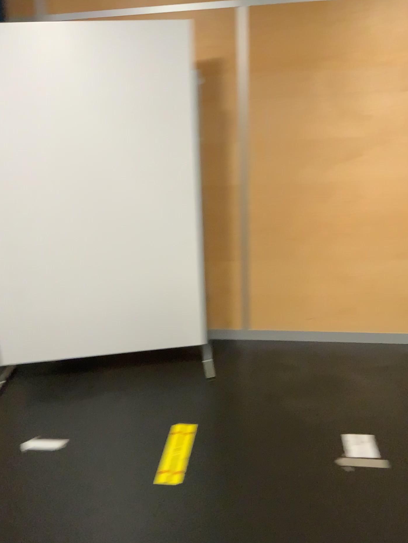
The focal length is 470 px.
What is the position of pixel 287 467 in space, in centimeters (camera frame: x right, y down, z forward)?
(36, 85, 204)

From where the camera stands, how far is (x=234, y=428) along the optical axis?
2.32 m

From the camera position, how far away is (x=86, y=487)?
1.98 metres

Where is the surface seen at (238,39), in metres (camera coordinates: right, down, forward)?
(0.20, -1.33, 2.67)

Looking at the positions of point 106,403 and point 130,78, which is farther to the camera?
point 106,403

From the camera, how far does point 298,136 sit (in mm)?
2784

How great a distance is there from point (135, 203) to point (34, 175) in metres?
0.55

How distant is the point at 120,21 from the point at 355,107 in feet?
4.48

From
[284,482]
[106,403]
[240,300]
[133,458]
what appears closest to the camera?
[284,482]

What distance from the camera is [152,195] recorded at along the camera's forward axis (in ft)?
8.49

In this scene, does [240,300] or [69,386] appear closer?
[69,386]

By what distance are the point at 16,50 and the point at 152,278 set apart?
4.45 feet

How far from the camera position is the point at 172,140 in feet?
8.24

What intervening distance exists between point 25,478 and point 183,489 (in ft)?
2.29

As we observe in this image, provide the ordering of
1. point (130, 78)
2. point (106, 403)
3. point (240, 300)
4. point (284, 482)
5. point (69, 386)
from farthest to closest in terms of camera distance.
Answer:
point (240, 300) → point (69, 386) → point (106, 403) → point (130, 78) → point (284, 482)

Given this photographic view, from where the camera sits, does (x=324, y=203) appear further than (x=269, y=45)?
Yes

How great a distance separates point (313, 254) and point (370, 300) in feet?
1.58

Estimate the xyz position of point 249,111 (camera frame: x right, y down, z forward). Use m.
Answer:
(0.27, -0.95, 2.77)

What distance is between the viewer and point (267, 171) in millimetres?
2878

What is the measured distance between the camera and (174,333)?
289 cm

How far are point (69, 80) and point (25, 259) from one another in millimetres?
961

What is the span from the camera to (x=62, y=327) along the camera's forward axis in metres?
2.74

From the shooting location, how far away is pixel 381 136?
270cm
